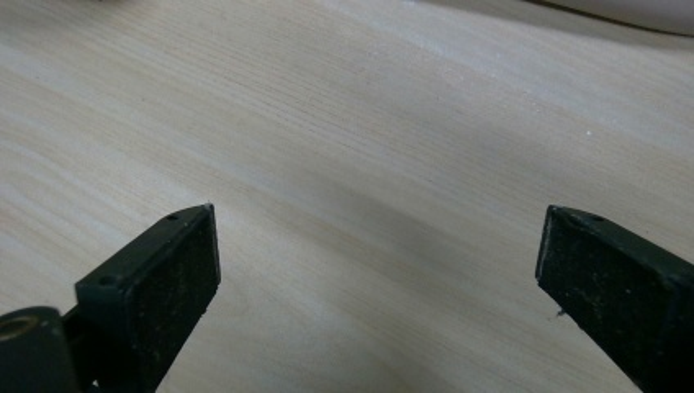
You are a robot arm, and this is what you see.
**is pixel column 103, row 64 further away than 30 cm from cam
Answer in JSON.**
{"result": false}

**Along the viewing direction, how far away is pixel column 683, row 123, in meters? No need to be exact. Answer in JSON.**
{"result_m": 0.14}

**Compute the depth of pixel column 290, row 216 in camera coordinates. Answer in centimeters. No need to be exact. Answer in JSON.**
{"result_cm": 15}

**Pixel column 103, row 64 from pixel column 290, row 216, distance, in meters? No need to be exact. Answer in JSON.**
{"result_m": 0.11}

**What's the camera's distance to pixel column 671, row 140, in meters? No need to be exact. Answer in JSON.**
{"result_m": 0.14}

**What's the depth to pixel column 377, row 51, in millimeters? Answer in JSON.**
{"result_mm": 148}

